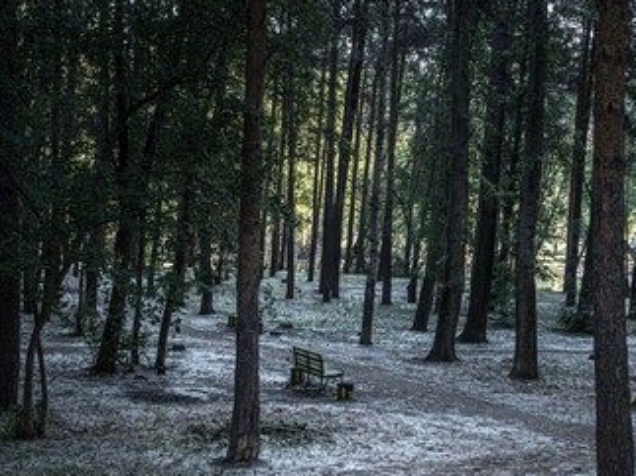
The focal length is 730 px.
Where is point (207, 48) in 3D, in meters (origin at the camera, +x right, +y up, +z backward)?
(-2.13, 3.72, -14.55)

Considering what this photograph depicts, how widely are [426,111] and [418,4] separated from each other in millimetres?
10206

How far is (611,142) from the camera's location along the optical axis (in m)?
8.41

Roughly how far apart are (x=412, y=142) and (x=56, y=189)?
1368 inches

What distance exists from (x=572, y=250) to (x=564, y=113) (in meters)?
7.42

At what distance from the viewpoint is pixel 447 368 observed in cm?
2125

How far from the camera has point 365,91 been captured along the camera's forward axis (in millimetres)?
45012

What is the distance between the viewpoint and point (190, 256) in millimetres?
16949

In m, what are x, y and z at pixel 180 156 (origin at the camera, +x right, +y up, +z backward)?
(-2.46, 1.47, -13.40)

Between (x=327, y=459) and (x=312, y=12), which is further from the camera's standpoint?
(x=312, y=12)

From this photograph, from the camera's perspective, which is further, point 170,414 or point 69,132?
point 170,414

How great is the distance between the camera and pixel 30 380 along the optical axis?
13.3 meters

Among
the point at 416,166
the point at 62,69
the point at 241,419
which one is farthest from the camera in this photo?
the point at 416,166

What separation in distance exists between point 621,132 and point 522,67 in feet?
68.4

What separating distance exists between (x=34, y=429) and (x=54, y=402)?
2.83 m

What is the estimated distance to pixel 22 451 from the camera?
1251cm

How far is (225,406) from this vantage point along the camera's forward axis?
53.6 feet

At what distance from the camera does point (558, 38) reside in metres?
26.7

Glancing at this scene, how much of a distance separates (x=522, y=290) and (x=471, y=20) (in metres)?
10.3

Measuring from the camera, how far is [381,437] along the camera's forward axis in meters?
13.3

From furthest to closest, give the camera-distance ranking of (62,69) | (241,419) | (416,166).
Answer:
(416,166), (62,69), (241,419)

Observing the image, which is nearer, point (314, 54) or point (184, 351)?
point (184, 351)

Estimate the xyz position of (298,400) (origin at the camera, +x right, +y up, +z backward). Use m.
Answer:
(-0.43, -3.74, -16.83)
